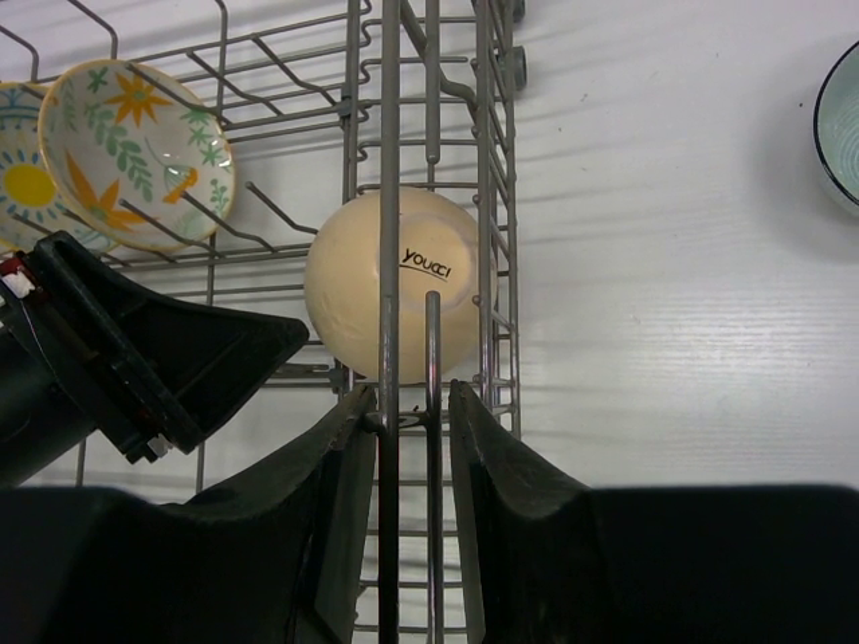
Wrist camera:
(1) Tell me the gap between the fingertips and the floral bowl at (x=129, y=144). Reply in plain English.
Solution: Something like 0.336 meters.
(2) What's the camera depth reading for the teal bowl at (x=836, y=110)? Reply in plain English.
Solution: I'd say 0.285 meters.
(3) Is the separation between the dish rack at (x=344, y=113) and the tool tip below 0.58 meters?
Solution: yes
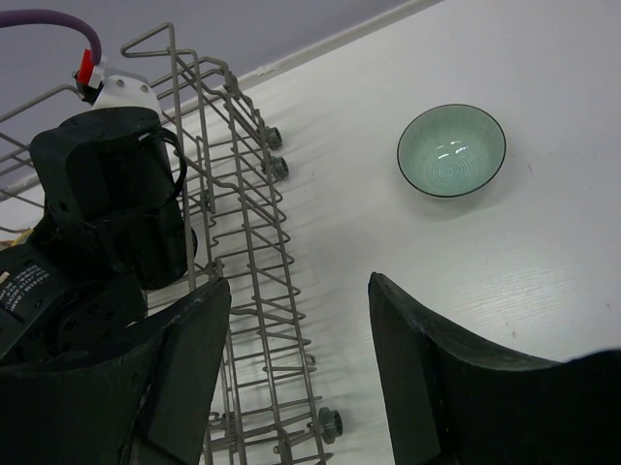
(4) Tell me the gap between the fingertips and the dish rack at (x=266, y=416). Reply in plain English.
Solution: Something like 0.346 meters.
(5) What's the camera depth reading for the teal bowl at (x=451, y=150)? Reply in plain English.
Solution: I'd say 0.458 meters.
